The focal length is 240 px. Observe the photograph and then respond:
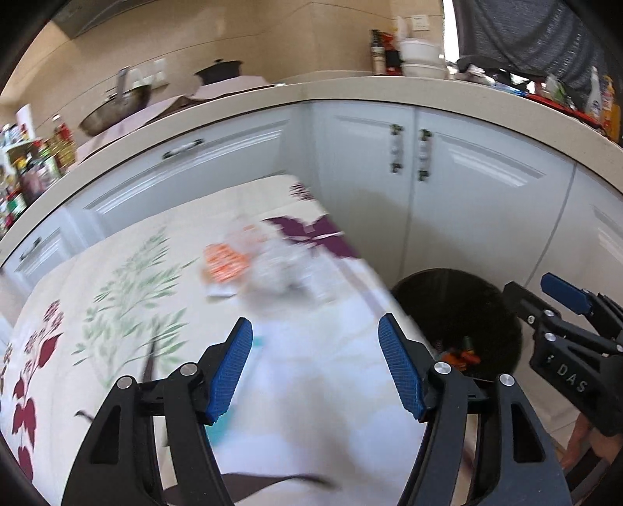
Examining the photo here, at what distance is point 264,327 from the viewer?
0.596 feet

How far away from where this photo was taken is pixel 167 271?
9.88 inches

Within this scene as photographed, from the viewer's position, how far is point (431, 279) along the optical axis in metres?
0.44

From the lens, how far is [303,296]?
0.20 metres

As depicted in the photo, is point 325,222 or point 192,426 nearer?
point 192,426

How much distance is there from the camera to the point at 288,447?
0.11 metres

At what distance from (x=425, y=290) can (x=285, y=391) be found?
0.40 meters

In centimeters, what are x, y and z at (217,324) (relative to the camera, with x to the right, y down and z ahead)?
(-8.4, 5.4, 18.8)

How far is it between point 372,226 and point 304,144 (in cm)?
35.7

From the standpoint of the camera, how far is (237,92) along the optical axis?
54.1 cm

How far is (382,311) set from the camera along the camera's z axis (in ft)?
0.59

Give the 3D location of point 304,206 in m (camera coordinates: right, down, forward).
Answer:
(-0.014, -0.074, 0.319)

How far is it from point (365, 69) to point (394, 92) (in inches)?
22.04

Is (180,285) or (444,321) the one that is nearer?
(180,285)

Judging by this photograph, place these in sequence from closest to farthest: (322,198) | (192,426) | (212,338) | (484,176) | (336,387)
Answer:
(192,426)
(336,387)
(212,338)
(484,176)
(322,198)

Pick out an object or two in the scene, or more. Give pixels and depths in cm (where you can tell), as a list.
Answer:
- flowered tablecloth (117,311): 20.5 cm
- beige countertop (428,93): 33.0 cm
- crumpled clear plastic wrapper (280,269)
- bin (460,331): 44.6 cm
- orange-and-white packet (226,265): 21.8 cm

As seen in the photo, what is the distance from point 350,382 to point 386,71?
1.01 meters

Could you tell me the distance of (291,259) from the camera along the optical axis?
189 mm
